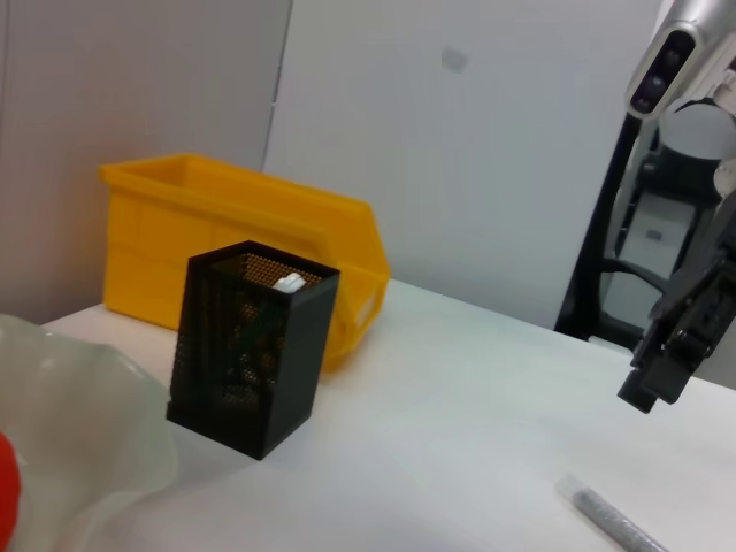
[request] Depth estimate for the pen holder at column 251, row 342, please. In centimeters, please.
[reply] It's 40.9 cm away.
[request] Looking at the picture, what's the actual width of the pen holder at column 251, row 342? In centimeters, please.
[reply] 9.4 cm, roughly.
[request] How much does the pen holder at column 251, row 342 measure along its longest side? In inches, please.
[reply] I'd say 5.2 in.
